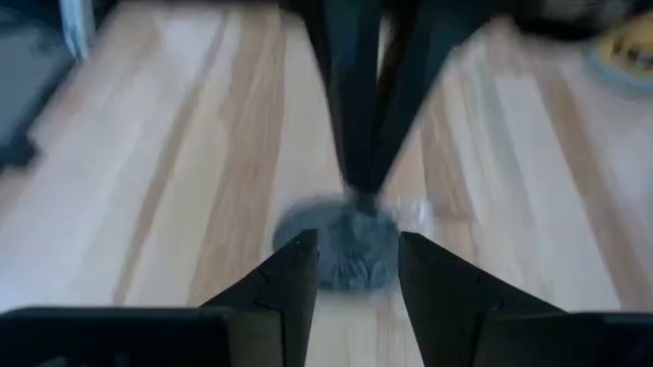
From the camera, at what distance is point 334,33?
94 millimetres

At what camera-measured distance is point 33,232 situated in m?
0.26

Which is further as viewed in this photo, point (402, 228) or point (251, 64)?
point (251, 64)

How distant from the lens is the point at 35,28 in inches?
15.09

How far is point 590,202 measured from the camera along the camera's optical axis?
0.28 metres

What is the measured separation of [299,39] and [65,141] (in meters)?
0.27

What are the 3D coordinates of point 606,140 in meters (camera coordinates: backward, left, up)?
(-0.319, -0.271, 0.044)

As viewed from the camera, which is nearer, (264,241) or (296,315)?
(296,315)

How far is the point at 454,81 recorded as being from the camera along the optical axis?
36.1 cm

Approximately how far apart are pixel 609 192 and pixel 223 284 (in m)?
0.33

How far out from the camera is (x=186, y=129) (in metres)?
0.32

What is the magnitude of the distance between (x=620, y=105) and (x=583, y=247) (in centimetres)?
18.7

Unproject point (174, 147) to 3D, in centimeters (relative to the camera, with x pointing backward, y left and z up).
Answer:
(-30.8, 14.1, 3.5)

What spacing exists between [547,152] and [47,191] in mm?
447

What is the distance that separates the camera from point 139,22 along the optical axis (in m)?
0.41

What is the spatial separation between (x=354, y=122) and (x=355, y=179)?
0.056 feet

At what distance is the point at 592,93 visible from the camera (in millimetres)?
353

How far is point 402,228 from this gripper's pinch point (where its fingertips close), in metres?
0.17

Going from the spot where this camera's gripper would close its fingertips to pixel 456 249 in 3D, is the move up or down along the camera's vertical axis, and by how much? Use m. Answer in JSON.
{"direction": "down", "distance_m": 0.031}

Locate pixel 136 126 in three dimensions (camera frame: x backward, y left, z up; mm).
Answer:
(-321, 185, 57)

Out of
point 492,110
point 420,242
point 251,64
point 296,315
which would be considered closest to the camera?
point 296,315

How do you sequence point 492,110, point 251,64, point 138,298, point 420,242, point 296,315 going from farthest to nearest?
point 251,64 → point 492,110 → point 138,298 → point 420,242 → point 296,315

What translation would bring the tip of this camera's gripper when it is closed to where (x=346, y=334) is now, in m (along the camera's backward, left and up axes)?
(-0.116, -0.003, -0.083)

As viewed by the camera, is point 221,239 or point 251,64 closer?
point 221,239

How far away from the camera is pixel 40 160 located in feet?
0.98

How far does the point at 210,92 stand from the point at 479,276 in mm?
337

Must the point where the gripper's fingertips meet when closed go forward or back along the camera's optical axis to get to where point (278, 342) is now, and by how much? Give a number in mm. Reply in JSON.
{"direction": "back", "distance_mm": 52}
